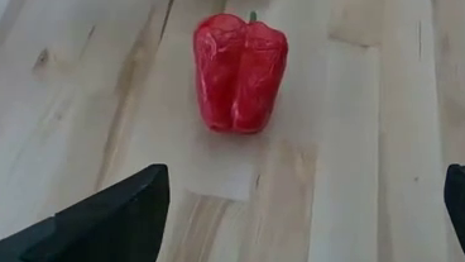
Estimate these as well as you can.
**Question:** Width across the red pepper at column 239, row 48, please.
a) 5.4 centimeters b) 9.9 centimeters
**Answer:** a)

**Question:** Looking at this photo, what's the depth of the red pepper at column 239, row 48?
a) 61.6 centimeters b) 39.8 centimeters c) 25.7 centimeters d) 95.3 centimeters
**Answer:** c)

